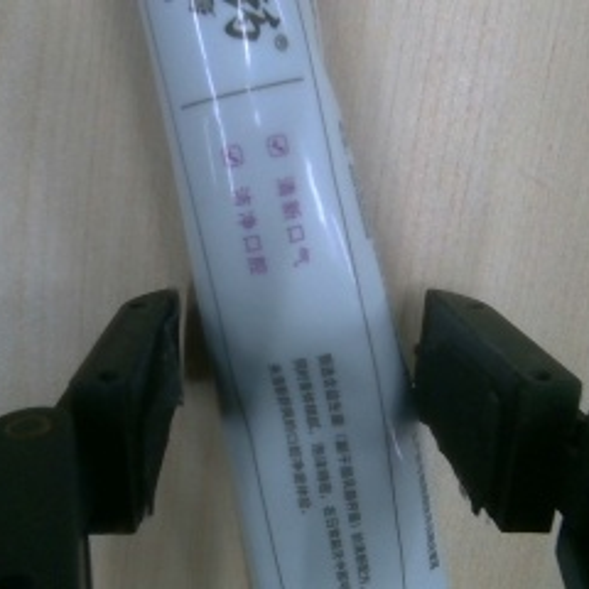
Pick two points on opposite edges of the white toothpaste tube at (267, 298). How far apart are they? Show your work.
Actual size ≈ 3.1 cm
Edge pixels: (199, 312), (380, 277)
Apparent size = √((380 - 199)² + (312 - 277)²) = 184 px
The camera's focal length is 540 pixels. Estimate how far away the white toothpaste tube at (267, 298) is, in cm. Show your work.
Depth = focal length · actual size / apparent size = 540 · 3.1 / 184 = 9.1 cm
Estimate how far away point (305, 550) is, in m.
0.104
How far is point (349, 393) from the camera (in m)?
0.101
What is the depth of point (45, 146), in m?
0.109
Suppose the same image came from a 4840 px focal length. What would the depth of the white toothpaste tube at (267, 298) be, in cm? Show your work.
Depth = focal length · actual size / apparent size = 4840 · 3.1 / 184 = 81.5 cm
